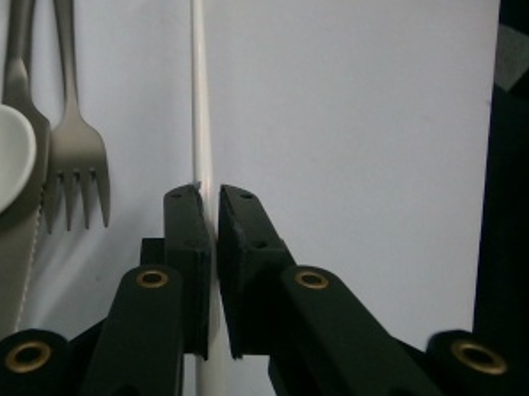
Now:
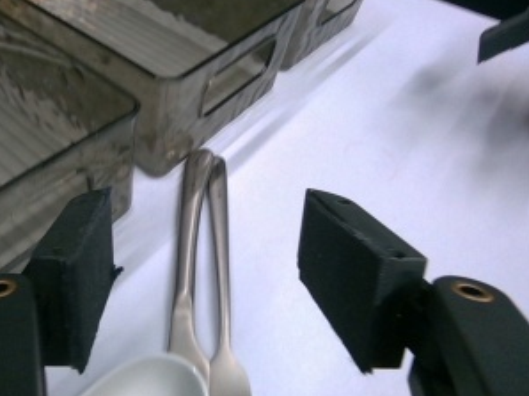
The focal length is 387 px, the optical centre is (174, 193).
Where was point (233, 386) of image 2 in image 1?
[84, 146]
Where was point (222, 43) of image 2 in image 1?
out of view
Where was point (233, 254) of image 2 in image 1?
[81, 28]
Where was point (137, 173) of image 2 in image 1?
out of view
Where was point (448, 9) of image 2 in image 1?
out of view
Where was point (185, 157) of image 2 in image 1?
out of view
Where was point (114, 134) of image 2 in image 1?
out of view
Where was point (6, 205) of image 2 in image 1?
out of view
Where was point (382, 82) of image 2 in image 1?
out of view
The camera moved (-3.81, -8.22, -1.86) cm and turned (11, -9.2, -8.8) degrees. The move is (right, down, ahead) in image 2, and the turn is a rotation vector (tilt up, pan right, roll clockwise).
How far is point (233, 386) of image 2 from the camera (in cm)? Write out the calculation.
In image 1: (84, 146)
Lens distortion: small
With the camera's turn undone = (84, 146) rotated by (-11, 9.2, 8.8) degrees = (150, 213)
Parallax in y = 213 − 386 = -173 px
Pixels from centre = 213 − 193 = 20 px
Depth = (focal length × move down − pixels from centre × move ahead) / parallax = (387 × (-8.22) − 20 × (-1.86)) / (-173) = (-3181.14 − (-37.2)) / (-173) = -3143.94 / (-173) = 18.2 cm
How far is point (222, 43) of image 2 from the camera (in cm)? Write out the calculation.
In image 1: out of view, so can't triangulate
Depth ≈ 35.1 cm
